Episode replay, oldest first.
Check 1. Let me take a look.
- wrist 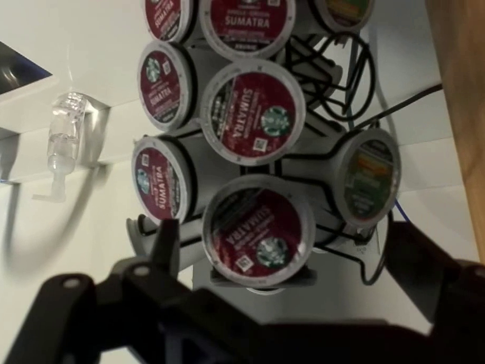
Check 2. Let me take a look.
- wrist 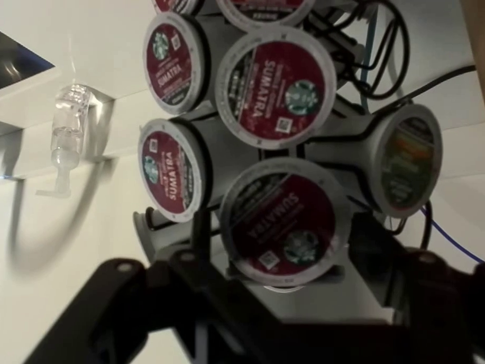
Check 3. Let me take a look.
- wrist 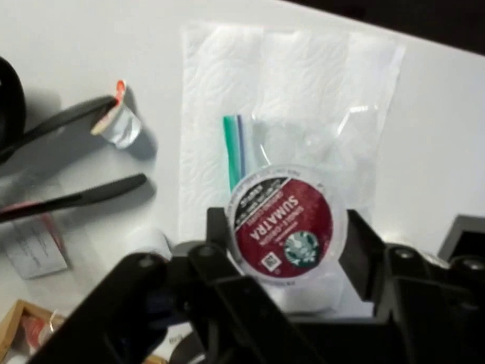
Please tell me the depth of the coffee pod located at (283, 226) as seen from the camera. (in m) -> 0.151
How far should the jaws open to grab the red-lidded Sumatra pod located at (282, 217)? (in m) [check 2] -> 0.049
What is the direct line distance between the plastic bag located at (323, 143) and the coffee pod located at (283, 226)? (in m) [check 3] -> 0.223
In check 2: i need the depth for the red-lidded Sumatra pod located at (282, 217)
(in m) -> 0.146
